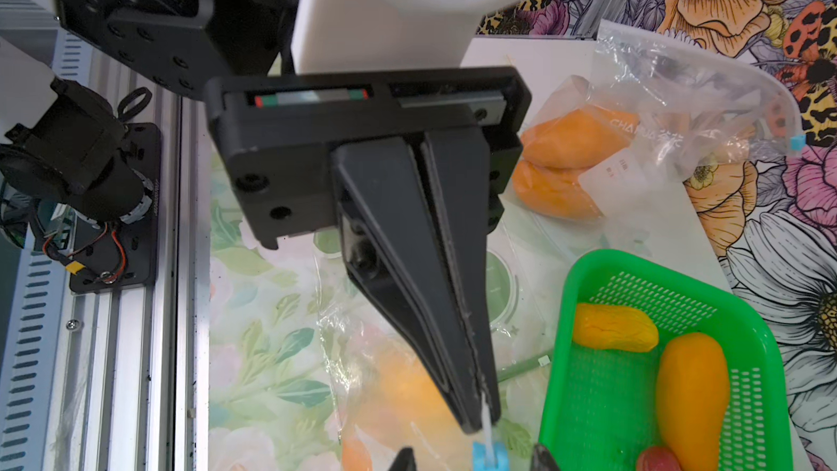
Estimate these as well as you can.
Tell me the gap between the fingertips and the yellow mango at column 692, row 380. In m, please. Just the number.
0.417
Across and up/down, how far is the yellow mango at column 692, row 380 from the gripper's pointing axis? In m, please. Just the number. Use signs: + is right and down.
(0.253, 0.217)
